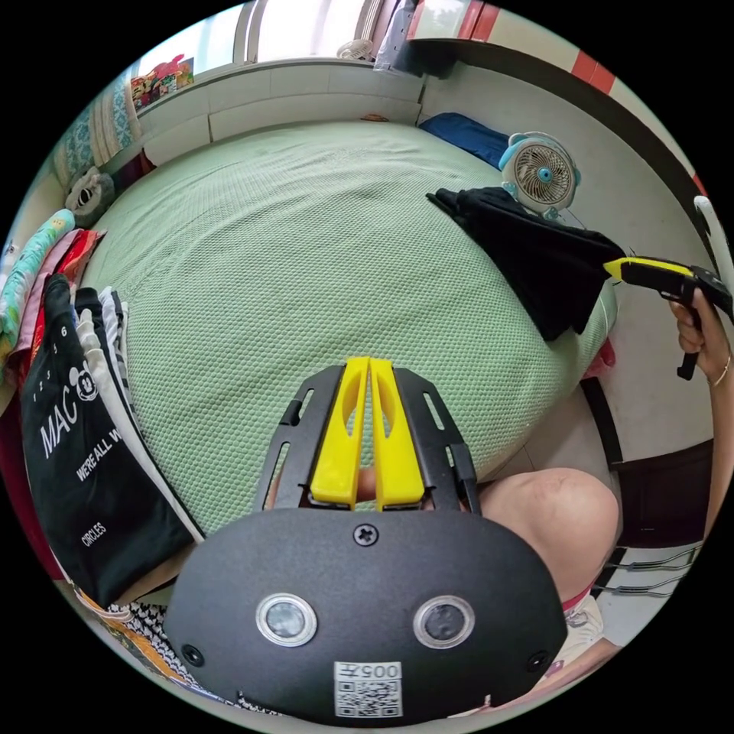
Which is closer to the camera if you compare the spot at pixel (438, 264) and the spot at pixel (319, 361)?
=> spot at pixel (319, 361)
How far is the spot at pixel (209, 448) from where the picture was taken? I need it in inches. Number only.
=> 8.2
Compare the depth of the spot at pixel (398, 199) and the spot at pixel (488, 307); which is closer to the camera?
=> spot at pixel (488, 307)
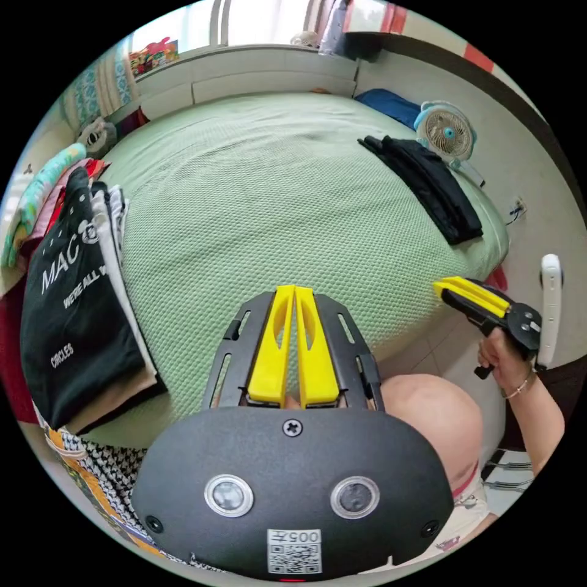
Which is closer to the camera if you compare the spot at pixel (414, 166) and the spot at pixel (403, 271)?
=> spot at pixel (403, 271)
How far is the spot at pixel (292, 162) from where the picture was taken? I need it in inches. Number only.
=> 12.7
Compare the depth of the spot at pixel (330, 163) and the spot at pixel (404, 233); which is closer to the camera?
=> spot at pixel (404, 233)
